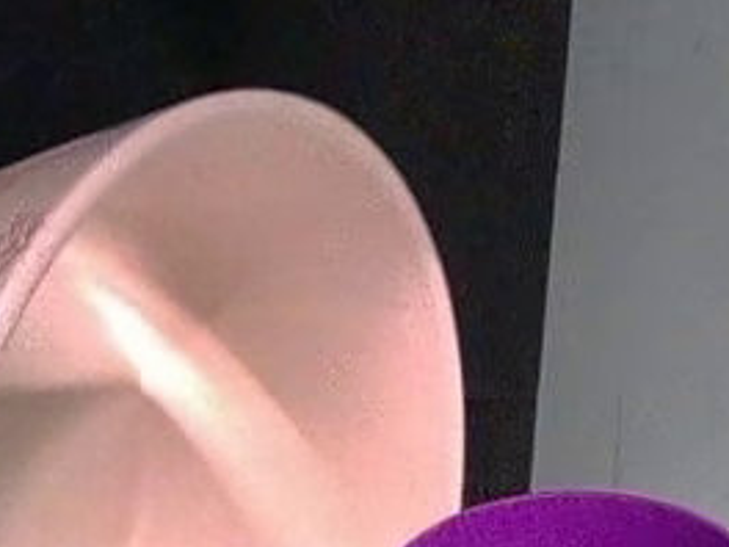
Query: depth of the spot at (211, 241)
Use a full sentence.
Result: From the lens, the spot at (211, 241) is about 21.4 cm away.
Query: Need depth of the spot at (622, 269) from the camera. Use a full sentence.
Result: The z-distance from the camera to the spot at (622, 269) is 76.9 cm.
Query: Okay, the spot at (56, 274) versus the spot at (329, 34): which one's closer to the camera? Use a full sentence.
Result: Between the spot at (56, 274) and the spot at (329, 34), the one more in the foreground is the spot at (56, 274).
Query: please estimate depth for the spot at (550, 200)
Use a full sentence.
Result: The range from the camera to the spot at (550, 200) is 48.4 cm.
